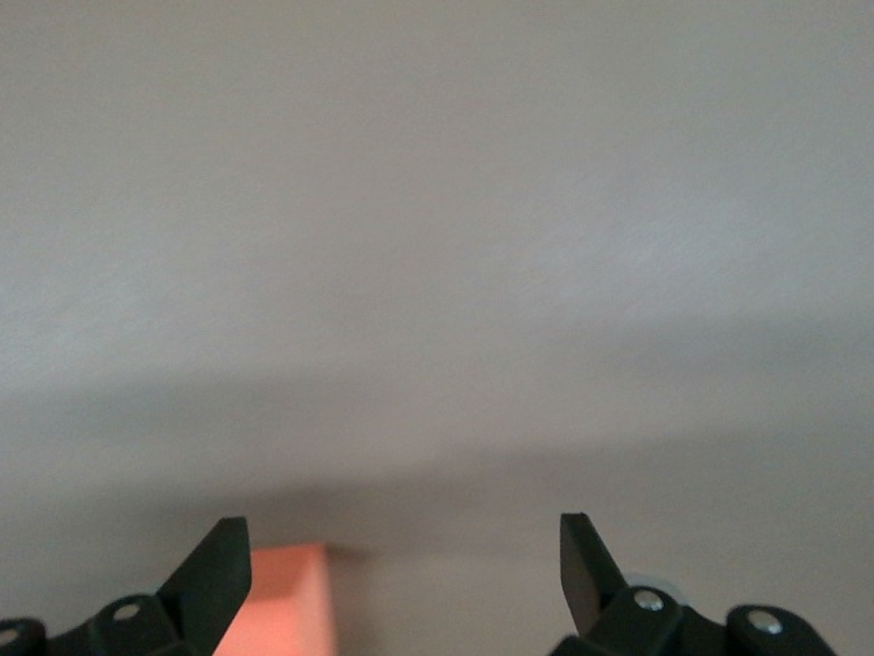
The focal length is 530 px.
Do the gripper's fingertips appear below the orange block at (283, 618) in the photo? No.
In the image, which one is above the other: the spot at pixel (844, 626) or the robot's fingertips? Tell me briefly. The robot's fingertips appear above the spot at pixel (844, 626) in the image.
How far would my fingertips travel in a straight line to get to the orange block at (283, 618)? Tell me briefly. Around 12.6 cm, I'd say.
